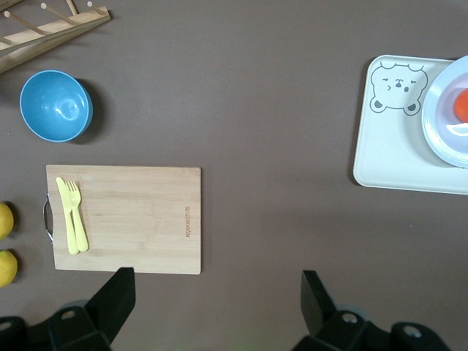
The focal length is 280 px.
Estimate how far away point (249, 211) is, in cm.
61.8
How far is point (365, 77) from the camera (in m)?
0.574
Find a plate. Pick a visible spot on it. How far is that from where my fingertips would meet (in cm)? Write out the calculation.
Where the fingertips would meet: at (218, 285), depth ~ 16.4 cm
Plate: at (446, 133), depth ~ 58.7 cm
Forward = object depth - fingertip depth = 58.7 - 16.4 = 42.3 cm
Right of the fingertips ~ 45.0 cm
Down from the fingertips ~ -15.7 cm
Distance = sqrt(forward**2 + right**2 + down**2) = sqrt(42.3**2 + 45.0**2 + (-15.7)**2) = 63.7 cm
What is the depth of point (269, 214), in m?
0.619
